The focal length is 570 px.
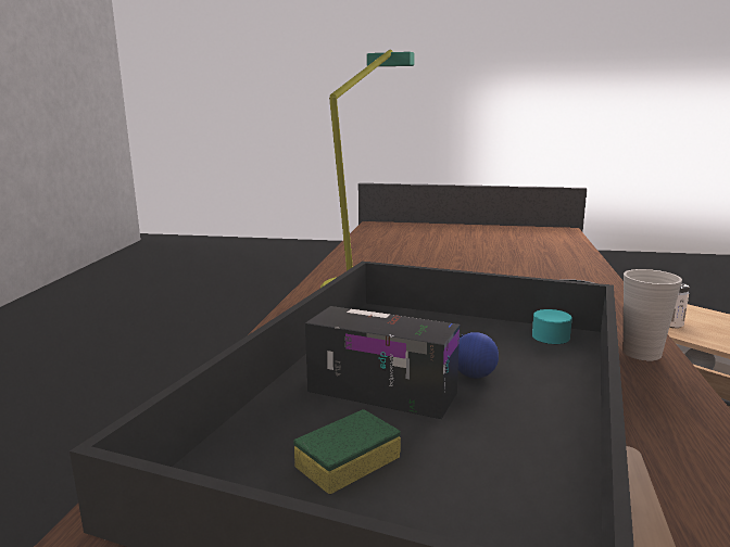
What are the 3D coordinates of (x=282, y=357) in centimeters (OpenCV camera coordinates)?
(-10.4, 10.6, 72.6)

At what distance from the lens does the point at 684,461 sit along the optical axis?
21.55 inches

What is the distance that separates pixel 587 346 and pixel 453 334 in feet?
0.92

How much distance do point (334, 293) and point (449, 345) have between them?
283 mm

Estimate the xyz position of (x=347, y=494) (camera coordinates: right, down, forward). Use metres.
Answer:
(-0.016, 0.193, 0.500)

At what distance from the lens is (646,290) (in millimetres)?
735

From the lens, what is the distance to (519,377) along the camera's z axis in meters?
0.71

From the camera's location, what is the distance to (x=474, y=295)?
910 mm

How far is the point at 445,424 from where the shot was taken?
23.90 inches

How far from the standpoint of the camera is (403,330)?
0.63 m

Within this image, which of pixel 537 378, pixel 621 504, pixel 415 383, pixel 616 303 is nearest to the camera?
pixel 621 504

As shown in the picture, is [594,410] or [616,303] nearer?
[594,410]

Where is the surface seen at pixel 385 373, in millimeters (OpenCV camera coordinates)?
(22, 111, 631)

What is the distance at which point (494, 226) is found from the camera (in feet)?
5.39

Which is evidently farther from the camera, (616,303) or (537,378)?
(616,303)

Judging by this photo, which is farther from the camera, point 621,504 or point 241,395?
point 241,395

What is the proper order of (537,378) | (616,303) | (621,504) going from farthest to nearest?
(616,303), (537,378), (621,504)

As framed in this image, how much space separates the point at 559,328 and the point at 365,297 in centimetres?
33.0

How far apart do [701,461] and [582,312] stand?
0.33 meters

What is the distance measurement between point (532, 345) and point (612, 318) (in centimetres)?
13.1

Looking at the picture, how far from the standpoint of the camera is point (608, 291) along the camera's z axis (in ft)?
2.65

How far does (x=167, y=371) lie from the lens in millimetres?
2667

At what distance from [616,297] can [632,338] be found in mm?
271
